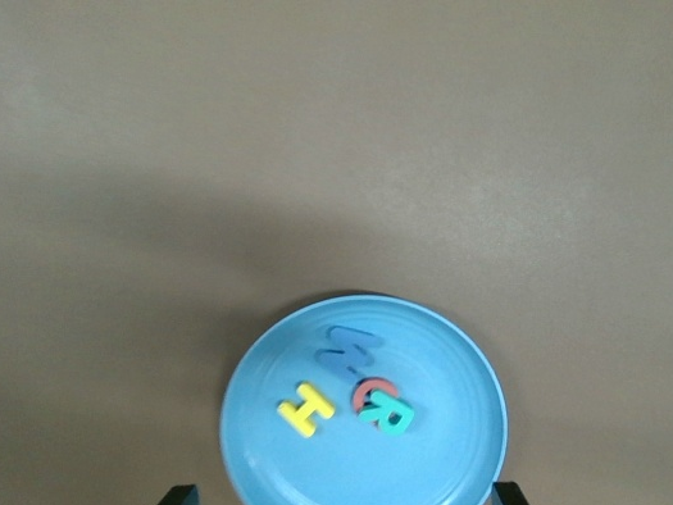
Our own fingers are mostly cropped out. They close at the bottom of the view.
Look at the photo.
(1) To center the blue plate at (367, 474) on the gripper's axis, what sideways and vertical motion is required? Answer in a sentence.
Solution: In the gripper's own frame, pointing the fingers straight at the blue plate at (367, 474) calls for a shift of 0.3 cm right and 8.5 cm down.
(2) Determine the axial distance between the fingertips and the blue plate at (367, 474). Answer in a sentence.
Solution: Depth-wise, along the approach, the blue plate at (367, 474) lies in front of the fingers by 19.4 cm.
